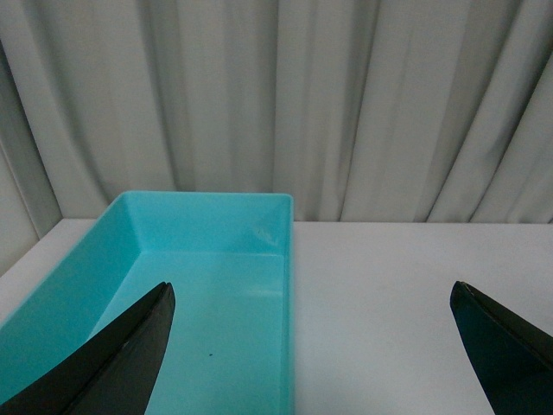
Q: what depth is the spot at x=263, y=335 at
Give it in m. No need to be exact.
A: The depth is 0.40 meters.
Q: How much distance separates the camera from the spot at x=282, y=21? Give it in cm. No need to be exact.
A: Its depth is about 42 centimeters.
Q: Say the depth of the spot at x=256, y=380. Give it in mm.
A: I'd estimate 350 millimeters.
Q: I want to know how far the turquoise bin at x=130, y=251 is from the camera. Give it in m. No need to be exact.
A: 0.50 meters.
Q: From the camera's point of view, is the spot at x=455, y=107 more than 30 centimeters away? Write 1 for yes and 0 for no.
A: 1
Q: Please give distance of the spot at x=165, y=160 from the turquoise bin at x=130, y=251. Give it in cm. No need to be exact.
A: Roughly 15 centimeters.
